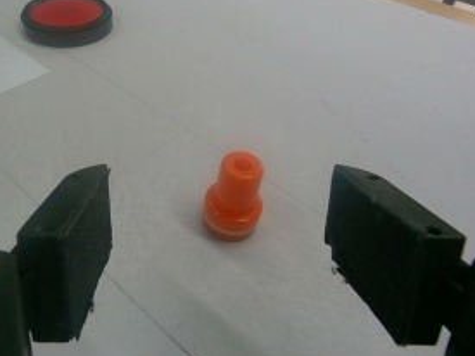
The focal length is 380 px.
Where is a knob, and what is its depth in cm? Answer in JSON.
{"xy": [232, 197], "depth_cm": 15.6}
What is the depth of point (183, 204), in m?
0.185
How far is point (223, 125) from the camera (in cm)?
22.7
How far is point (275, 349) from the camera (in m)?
0.141
